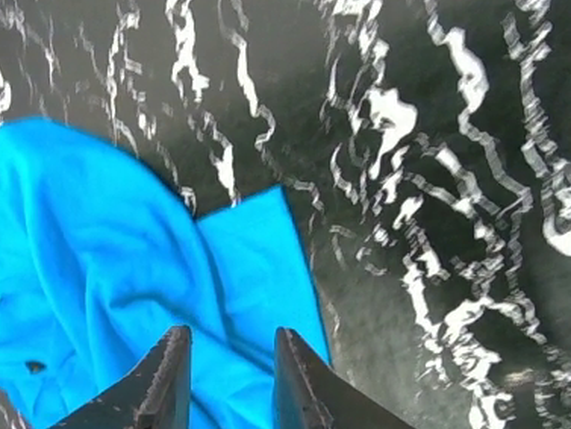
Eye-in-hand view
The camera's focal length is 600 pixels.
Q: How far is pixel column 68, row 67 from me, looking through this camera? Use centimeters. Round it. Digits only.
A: 50
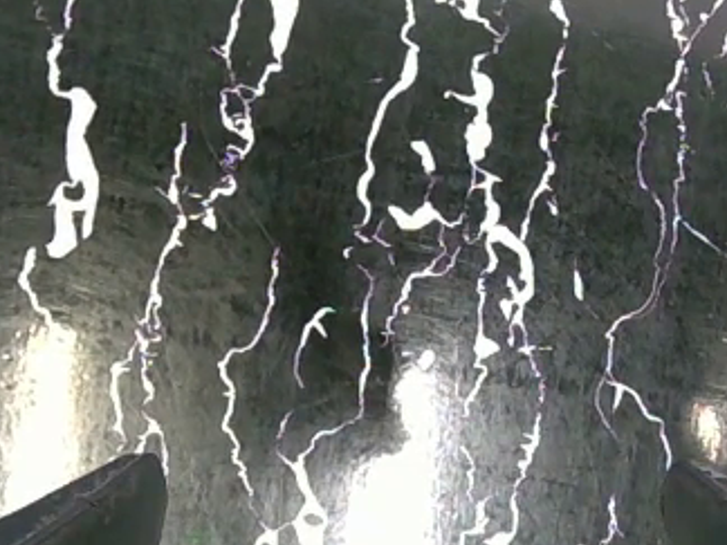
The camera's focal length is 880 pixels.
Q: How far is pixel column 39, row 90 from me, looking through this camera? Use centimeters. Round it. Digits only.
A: 28
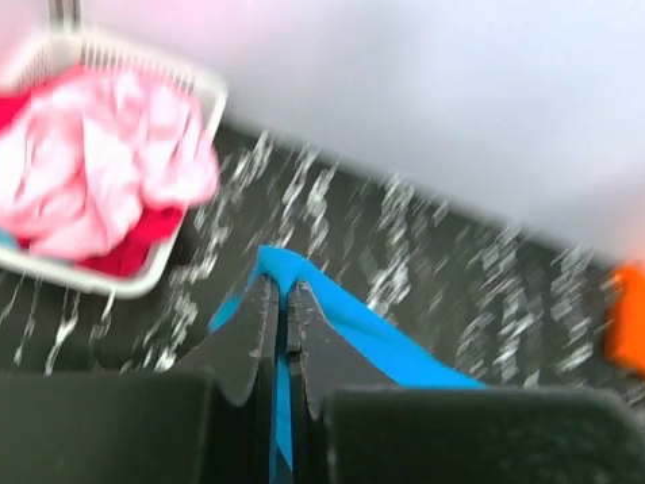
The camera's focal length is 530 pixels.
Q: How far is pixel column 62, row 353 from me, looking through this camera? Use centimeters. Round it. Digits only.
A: 59
